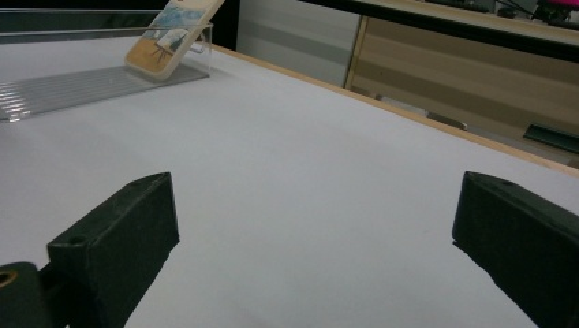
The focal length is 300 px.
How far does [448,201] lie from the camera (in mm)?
264

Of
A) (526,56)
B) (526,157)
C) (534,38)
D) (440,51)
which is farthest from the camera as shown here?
(440,51)

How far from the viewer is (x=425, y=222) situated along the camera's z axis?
0.772 ft

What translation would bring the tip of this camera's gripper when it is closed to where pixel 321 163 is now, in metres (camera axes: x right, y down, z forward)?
(0.023, -0.007, 0.175)

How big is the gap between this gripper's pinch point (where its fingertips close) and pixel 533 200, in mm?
65

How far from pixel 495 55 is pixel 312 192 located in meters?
1.28

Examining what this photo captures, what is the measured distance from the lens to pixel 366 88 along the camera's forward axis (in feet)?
4.96

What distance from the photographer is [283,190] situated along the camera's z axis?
0.24 metres

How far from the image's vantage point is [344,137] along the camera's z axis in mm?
341

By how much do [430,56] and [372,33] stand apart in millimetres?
285

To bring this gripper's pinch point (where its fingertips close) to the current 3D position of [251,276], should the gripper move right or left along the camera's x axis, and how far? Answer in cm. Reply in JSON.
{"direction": "left", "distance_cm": 3.0}

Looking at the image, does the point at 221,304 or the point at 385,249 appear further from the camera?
the point at 385,249

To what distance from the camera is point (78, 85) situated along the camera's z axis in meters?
0.34

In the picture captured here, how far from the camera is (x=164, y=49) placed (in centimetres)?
38.9

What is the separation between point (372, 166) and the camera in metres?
0.30

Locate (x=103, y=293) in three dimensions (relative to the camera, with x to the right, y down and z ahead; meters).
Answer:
(-0.037, 0.026, 0.059)

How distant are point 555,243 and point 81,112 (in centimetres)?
36.4

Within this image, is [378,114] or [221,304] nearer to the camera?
[221,304]

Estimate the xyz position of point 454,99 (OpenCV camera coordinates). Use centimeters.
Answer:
(73.1, -28.6, 130.6)

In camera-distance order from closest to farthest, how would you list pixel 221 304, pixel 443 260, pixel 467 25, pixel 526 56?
pixel 221 304 → pixel 443 260 → pixel 467 25 → pixel 526 56

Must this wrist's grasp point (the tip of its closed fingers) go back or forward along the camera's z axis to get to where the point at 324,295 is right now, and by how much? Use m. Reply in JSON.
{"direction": "forward", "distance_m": 0.057}

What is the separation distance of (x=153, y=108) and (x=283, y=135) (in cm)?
14.9

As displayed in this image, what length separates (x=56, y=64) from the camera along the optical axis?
32.3 cm

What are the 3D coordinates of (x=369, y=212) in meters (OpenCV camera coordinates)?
(0.064, 0.039, 0.237)

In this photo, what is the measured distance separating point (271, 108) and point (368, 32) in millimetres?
1208

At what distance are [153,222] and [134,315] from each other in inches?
3.91

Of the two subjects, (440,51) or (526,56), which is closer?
(526,56)
